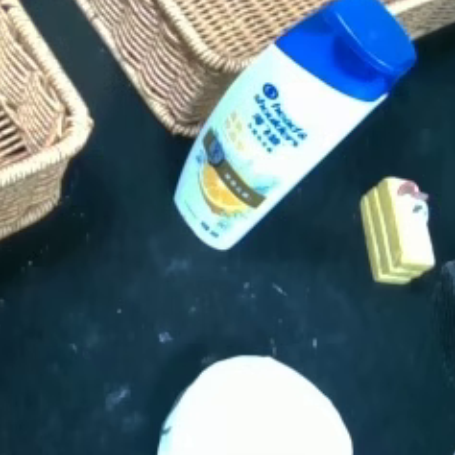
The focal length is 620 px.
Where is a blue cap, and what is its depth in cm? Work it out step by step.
Location: (350, 45)
Edges: (317, 12), (390, 85)
Apparent size = √((390 - 317)² + (85 - 12)²) = 103 px
True size ≈ 4.5 cm
Depth = focal length × true size / apparent size = 620 × 4.5 / 103 = 27.1 cm
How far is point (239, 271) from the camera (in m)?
0.390
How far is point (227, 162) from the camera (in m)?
0.333
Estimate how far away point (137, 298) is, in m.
0.359
